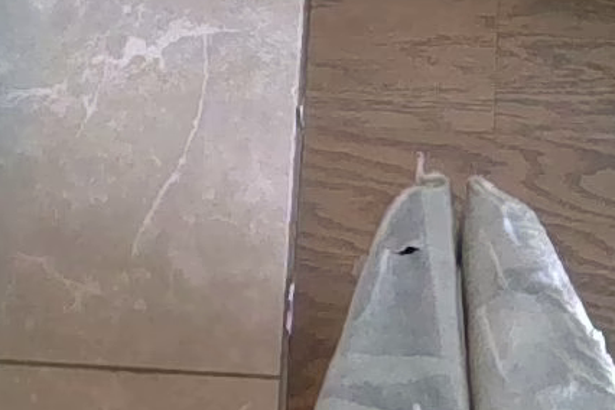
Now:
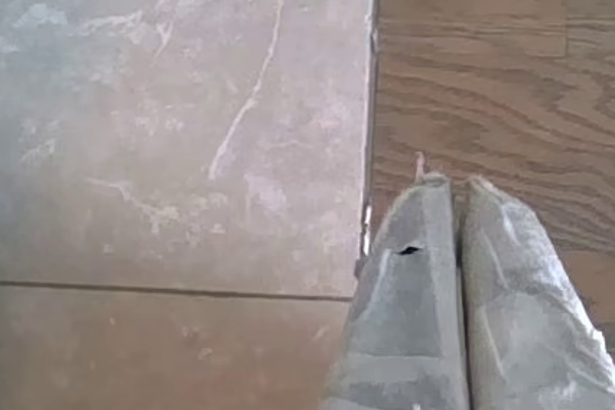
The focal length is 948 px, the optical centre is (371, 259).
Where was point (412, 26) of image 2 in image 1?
[339, 100]
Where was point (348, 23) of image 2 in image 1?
[275, 96]
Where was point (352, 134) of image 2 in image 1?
[277, 209]
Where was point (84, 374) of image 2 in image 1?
out of view
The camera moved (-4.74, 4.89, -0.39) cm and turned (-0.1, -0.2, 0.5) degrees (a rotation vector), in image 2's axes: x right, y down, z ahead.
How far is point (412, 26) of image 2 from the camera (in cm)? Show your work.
Same point in image 1: (339, 100)
Lens distortion: small
With the camera's turn undone = (339, 100) rotated by (0.1, 0.2, -0.5) degrees = (341, 99)
Disparity in y = 99 - 26 = 73 px
Pixels from centre = 99 - 259 = -160 px
Depth = (focal length × move down - pixels from centre × move ahead) / disparity = (948 × 4.89 - (-160) × (-0.39)) / 73 = (4635.72 - 62.4) / 73 = 4573.32 / 73 = 62.6 cm
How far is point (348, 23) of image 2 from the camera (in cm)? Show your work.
Same point in image 1: (275, 96)
Lens distortion: small
With the camera's turn undone = (275, 96) rotated by (0.1, 0.2, -0.5) degrees = (277, 95)
Disparity in y = 95 - 23 = 72 px
Pixels from centre = 95 - 259 = -164 px
Depth = (focal length × move down - pixels from centre × move ahead) / disparity = (948 × 4.89 - (-164) × (-0.39)) / 72 = (4635.72 - 63.96) / 72 = 4571.76 / 72 = 63.5 cm
